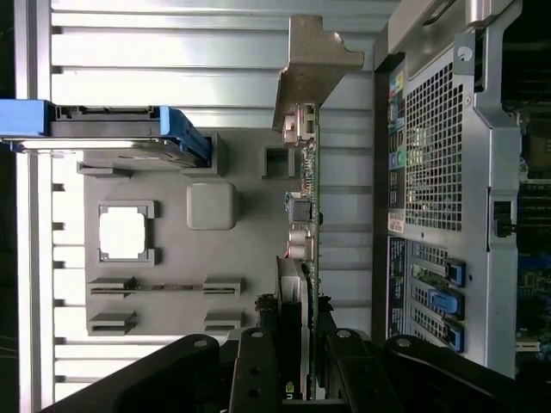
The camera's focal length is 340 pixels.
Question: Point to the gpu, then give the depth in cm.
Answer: 307,215, 15 centimetres

